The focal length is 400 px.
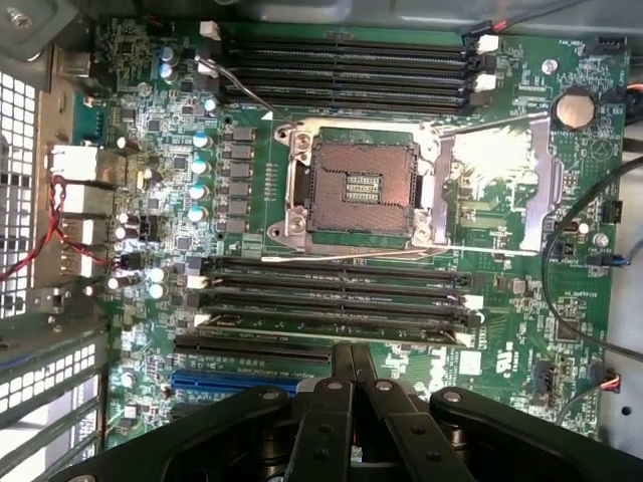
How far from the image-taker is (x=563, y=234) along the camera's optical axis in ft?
0.708

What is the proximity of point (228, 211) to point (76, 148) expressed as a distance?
0.082m

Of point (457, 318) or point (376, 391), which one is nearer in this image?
point (376, 391)

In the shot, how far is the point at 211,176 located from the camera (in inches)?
8.95

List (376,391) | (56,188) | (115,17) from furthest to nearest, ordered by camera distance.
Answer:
(115,17), (56,188), (376,391)

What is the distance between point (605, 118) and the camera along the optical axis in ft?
0.710

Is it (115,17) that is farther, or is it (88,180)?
(115,17)

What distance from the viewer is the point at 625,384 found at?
219 millimetres

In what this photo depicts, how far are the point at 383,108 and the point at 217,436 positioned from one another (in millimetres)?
187

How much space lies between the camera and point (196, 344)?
0.221 meters

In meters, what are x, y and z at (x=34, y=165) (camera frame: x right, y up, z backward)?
(-0.142, 0.040, -0.194)

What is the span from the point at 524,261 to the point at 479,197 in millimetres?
44

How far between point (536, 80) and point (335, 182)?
125mm

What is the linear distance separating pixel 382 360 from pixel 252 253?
0.316 ft

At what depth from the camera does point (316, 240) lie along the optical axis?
0.224 meters

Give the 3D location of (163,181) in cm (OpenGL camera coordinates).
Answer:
(-9.2, 3.7, -22.9)

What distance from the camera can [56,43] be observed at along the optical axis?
0.659 feet

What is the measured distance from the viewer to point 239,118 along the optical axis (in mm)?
226

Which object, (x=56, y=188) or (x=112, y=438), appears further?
(x=112, y=438)

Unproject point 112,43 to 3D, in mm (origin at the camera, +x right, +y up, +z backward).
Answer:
(-122, 118, -229)

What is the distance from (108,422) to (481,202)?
254 millimetres

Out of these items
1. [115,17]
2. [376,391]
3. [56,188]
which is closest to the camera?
[376,391]

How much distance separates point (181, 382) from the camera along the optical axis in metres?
0.222
